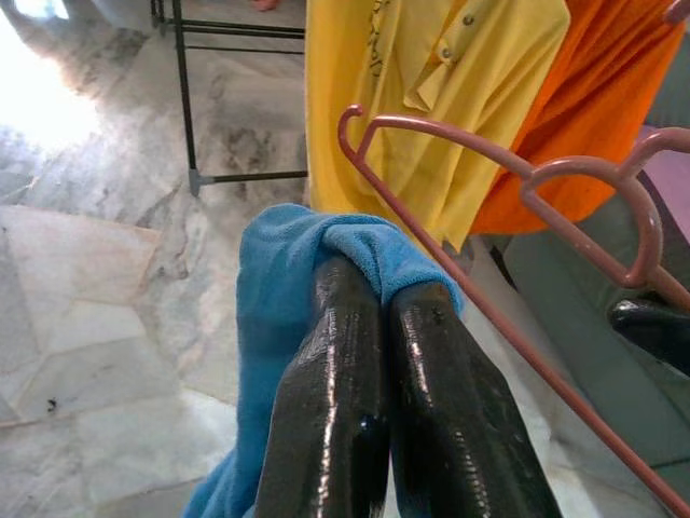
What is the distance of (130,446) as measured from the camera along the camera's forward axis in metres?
0.687

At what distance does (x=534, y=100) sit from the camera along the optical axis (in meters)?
0.570

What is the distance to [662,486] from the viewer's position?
0.656 ft

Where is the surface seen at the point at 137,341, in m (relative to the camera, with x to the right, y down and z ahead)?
(-0.382, 0.149, 0.790)

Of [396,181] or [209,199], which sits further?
[209,199]

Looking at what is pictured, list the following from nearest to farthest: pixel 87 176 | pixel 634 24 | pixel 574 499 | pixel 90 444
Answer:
pixel 634 24, pixel 90 444, pixel 574 499, pixel 87 176

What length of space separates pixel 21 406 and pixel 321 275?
2.679 feet

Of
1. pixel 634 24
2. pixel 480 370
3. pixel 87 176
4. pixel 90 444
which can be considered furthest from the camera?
pixel 87 176

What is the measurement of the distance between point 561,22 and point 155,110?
3.437 ft

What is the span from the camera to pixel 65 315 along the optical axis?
0.787 meters

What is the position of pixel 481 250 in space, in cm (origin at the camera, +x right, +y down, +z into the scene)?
(35.4, -2.3, 114.8)

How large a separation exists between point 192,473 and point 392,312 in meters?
0.739

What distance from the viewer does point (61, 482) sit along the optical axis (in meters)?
0.638

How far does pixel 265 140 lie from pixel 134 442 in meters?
0.818

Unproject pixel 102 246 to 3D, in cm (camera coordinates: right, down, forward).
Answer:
(-50.0, -2.7, 88.8)

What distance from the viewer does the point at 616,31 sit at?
20.76 inches

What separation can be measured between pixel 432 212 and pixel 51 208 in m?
0.797

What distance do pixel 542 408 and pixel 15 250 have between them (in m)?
1.104

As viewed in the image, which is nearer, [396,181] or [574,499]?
[396,181]

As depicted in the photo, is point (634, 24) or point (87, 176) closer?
point (634, 24)

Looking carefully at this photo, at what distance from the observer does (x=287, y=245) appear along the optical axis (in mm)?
109

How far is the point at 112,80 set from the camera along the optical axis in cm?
121.6

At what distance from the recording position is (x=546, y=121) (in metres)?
0.600
